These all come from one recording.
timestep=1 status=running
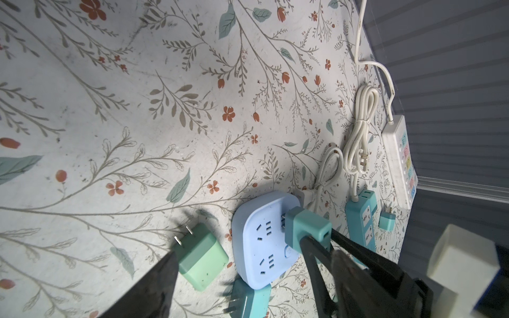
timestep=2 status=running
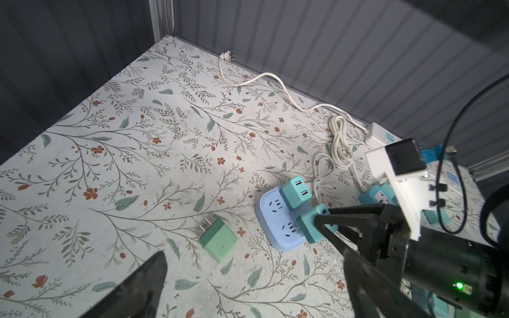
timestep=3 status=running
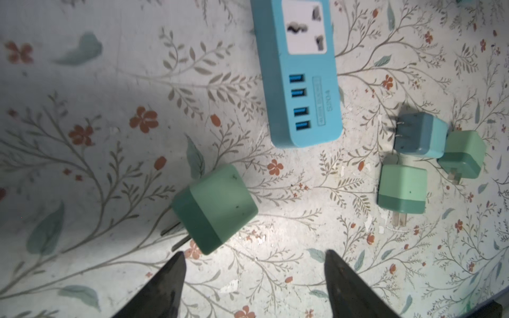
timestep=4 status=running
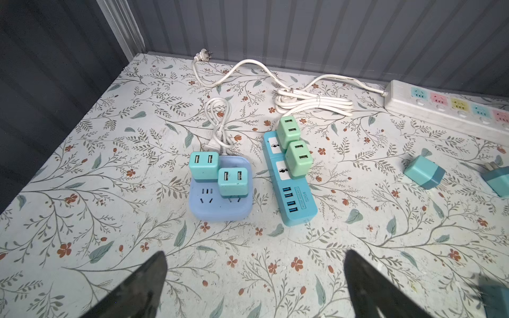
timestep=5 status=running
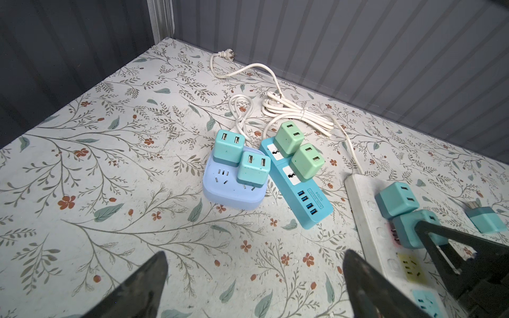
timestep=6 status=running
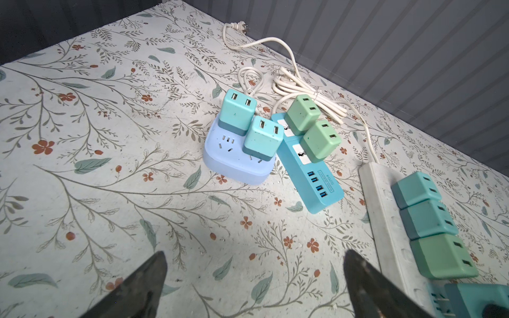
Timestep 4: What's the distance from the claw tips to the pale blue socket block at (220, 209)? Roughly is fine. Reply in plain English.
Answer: Approximately 175mm.
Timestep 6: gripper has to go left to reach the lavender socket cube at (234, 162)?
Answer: yes
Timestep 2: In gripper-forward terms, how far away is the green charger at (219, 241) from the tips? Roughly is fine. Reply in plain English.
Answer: Approximately 125mm.
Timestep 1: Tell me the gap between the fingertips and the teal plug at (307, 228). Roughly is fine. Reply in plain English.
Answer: 109mm.
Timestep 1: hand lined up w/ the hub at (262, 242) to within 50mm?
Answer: no
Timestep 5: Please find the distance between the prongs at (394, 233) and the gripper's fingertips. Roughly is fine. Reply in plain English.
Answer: Approximately 295mm.
